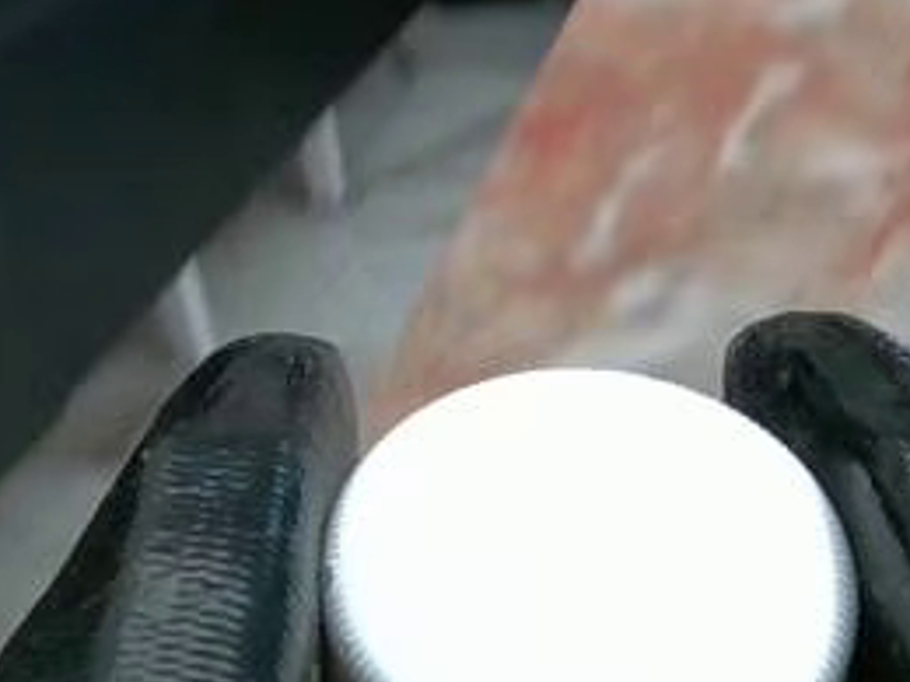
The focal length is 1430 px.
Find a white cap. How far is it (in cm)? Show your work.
Location: (589, 603)
Edges: (330, 655), (848, 655)
Size in pixels = 848 - 330 = 518 px
Real size ≈ 2.6 cm
Distance = focal length × real size / size in pixels = 1430 × 2.6 / 518 = 7.2 cm
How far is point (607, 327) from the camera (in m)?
0.391
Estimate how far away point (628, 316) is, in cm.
39.4
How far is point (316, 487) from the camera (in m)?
0.077
